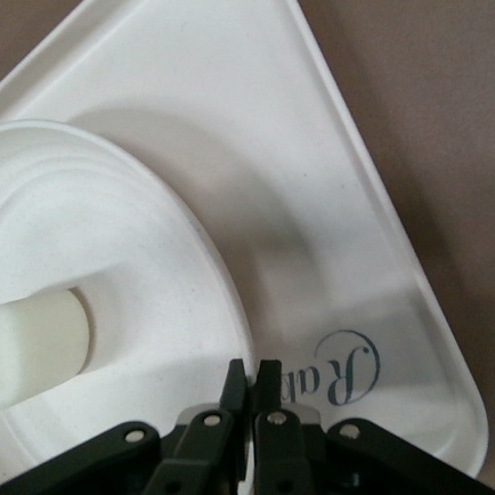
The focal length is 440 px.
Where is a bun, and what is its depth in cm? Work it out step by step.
Location: (14, 347)
Opposite edges: (4, 303), (32, 397)
Apparent size = √((32 − 4)² + (397 − 303)²) = 98 px
True size ≈ 4.2 cm
Distance = focal length × true size ÷ apparent size = 440 × 4.2 ÷ 98 = 18.9 cm
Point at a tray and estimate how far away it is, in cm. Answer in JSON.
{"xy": [293, 233], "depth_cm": 16.6}
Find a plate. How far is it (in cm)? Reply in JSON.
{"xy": [66, 221], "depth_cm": 20.5}
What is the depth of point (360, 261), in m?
0.156
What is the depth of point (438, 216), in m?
0.146
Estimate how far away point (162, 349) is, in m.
0.196
